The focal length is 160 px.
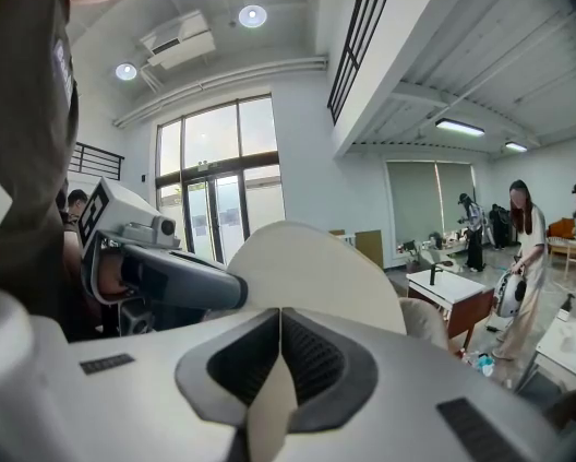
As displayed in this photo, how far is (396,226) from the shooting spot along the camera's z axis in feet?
11.72

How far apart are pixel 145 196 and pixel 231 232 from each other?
2654mm

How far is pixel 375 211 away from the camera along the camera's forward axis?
3.43 m

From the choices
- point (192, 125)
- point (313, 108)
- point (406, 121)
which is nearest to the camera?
point (406, 121)

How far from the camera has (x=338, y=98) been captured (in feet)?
8.58

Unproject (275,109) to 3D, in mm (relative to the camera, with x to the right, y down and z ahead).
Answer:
(-267, -2819, 3281)

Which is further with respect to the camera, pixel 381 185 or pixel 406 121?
pixel 381 185

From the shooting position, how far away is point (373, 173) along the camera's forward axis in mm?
3365

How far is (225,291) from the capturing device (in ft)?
0.33

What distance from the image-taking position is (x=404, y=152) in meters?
3.37

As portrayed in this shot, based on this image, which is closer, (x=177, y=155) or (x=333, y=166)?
(x=333, y=166)

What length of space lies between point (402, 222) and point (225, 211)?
4293 mm

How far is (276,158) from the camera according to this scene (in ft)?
11.85

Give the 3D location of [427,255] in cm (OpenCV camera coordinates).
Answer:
(309.1, 54.9, 305.1)

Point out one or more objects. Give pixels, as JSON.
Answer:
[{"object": "cushion", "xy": [312, 271]}]

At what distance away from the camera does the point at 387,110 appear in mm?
1976

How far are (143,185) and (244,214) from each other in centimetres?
304.8

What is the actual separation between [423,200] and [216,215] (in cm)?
525.4
